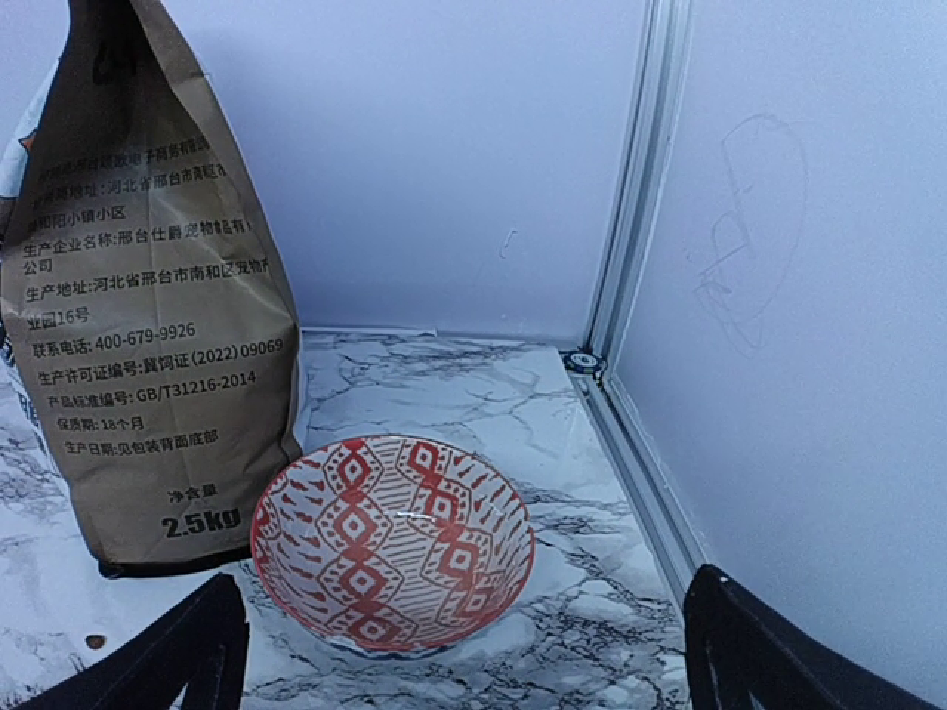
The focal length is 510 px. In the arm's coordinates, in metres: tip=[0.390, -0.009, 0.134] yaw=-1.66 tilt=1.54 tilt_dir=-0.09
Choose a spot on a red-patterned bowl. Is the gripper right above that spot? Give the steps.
Red-patterned bowl: at (395, 546)
Where the gripper would land: below the picture
Error right in the picture ≈ -0.022 m
Error up in the picture ≈ 0.113 m
Picture right, in the arm's axes = (cos(yaw), sin(yaw)) = (cos(-1.66), sin(-1.66)) = (-0.089, -0.996)
Picture up, in the arm's axes = (-sin(yaw), cos(yaw)) = (0.996, -0.089)
Move = error right · picture right + error up · picture up = -0.022 · (-0.089, -0.996) + 0.113 · (0.996, -0.089) = (0.115, 0.012) m
Goal = tip + move = (0.390, -0.009) + (0.115, 0.012) = (0.505, 0.003) m
Length of the move = √(0.115² + 0.012²) = 0.116 m
Lined up (within 0.02 m)? 0.116 ≥ 0.02, so no
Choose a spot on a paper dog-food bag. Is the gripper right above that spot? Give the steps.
Paper dog-food bag: at (159, 376)
Where the gripper would land: below the picture
Error right in the picture ≈ -0.116 m
Error up in the picture ≈ 0.090 m
Picture right, in the arm's axes = (cos(yaw), sin(yaw)) = (cos(-1.66), sin(-1.66)) = (-0.089, -0.996)
Picture up, in the arm's axes = (-sin(yaw), cos(yaw)) = (0.996, -0.089)
Move = error right · picture right + error up · picture up = -0.116 · (-0.089, -0.996) + 0.090 · (0.996, -0.089) = (0.100, 0.108) m
Goal = tip + move = (0.390, -0.009) + (0.100, 0.108) = (0.490, 0.099) m
Length of the move = √(0.100² + 0.108²) = 0.147 m
Lined up (within 0.02 m)? 0.147 ≥ 0.02, so no
